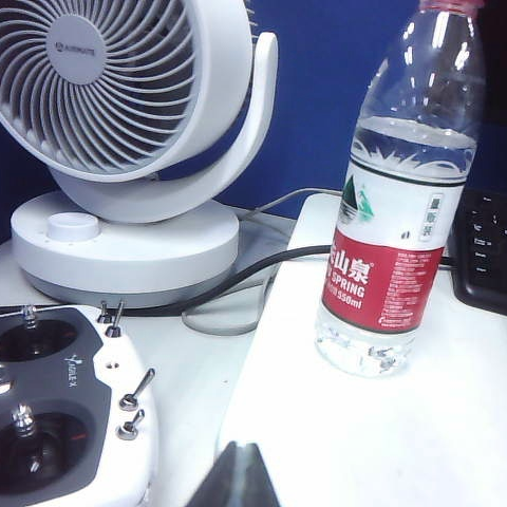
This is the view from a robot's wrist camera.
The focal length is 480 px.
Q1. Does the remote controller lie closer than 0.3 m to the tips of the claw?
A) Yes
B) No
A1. A) Yes

